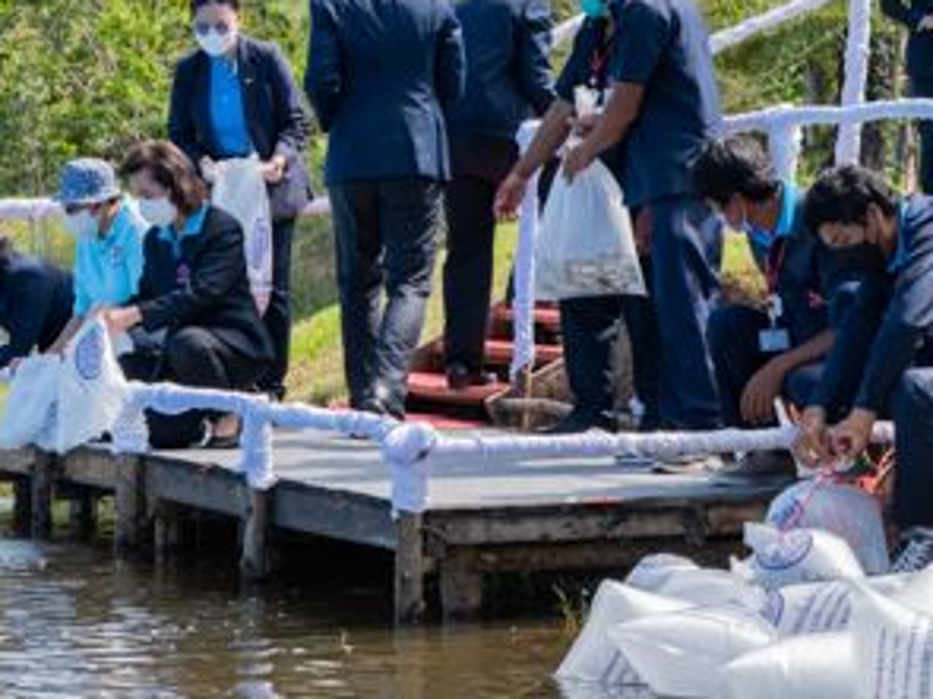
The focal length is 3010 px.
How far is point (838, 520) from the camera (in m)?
9.117
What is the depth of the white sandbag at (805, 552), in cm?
864.1
